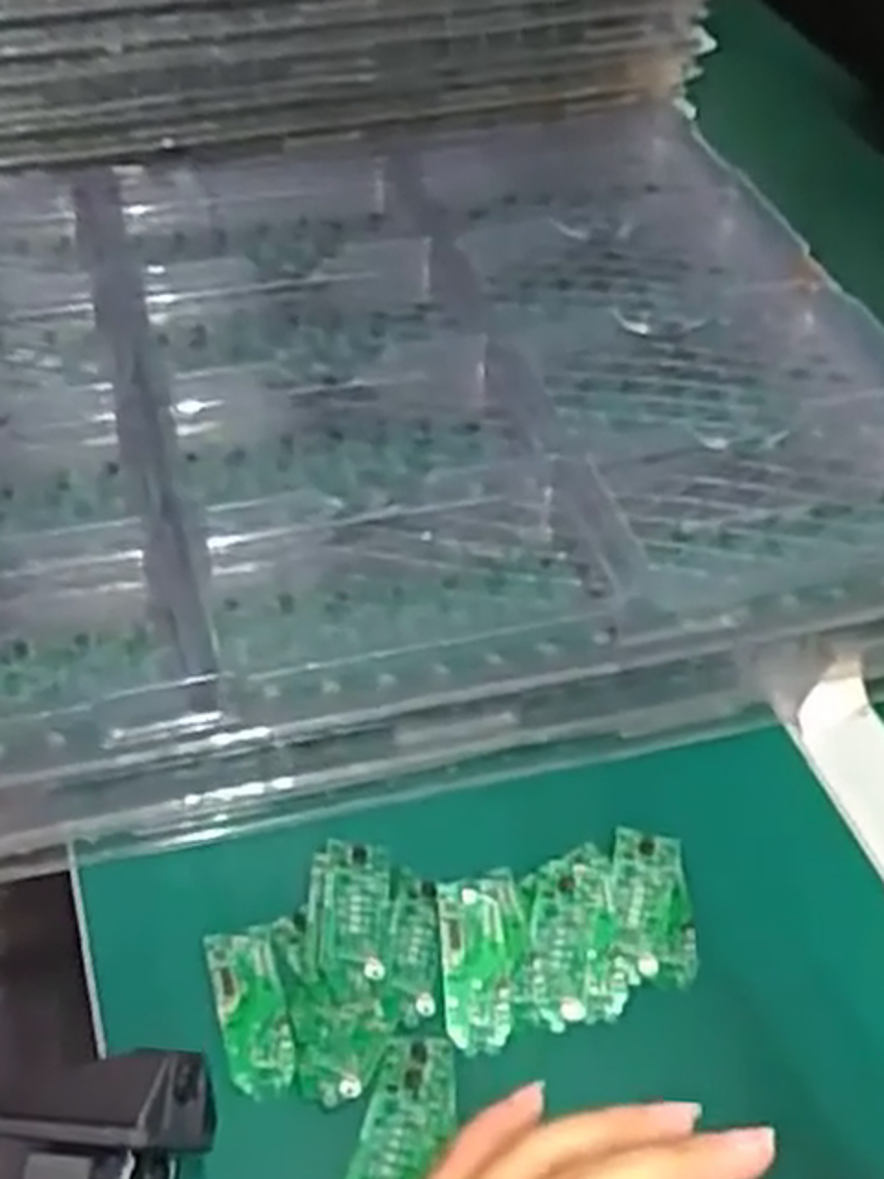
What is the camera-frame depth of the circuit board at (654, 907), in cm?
48.9
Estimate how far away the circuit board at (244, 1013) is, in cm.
45.3
